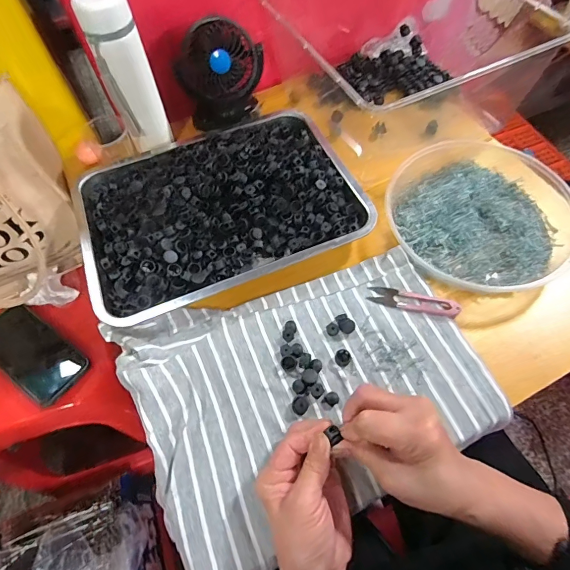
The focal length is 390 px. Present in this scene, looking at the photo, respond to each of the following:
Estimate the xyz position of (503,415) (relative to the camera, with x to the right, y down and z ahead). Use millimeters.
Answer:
(218, 130, 392)

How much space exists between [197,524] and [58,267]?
0.40m

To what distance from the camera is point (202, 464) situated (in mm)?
385

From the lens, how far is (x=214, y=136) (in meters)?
0.56

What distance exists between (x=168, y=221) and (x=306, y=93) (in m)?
0.32

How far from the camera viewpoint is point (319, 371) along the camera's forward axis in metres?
0.42

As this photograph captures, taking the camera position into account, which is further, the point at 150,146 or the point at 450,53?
the point at 450,53

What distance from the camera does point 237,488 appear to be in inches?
14.78

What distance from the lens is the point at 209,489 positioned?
375 millimetres

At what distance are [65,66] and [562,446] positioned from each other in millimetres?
1302

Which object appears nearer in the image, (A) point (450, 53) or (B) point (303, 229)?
(B) point (303, 229)

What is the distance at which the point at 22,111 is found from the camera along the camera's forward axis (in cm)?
49.9

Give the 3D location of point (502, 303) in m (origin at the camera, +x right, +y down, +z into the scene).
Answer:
(0.254, 0.021, 0.458)

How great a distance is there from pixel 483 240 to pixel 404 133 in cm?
22.6

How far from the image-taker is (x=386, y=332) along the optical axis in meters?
0.44

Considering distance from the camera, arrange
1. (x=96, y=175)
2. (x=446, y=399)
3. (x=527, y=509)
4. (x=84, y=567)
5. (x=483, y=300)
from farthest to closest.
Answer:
(x=84, y=567)
(x=96, y=175)
(x=483, y=300)
(x=446, y=399)
(x=527, y=509)

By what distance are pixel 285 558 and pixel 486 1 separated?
0.99m

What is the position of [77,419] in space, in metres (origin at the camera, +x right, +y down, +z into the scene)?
(-0.277, 0.179, 0.524)

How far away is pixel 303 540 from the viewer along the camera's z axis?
0.987 ft

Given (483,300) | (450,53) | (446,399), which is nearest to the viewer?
(446,399)

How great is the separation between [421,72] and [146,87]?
1.433 feet

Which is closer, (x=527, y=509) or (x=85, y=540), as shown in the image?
(x=527, y=509)

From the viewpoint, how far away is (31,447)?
2.560 feet
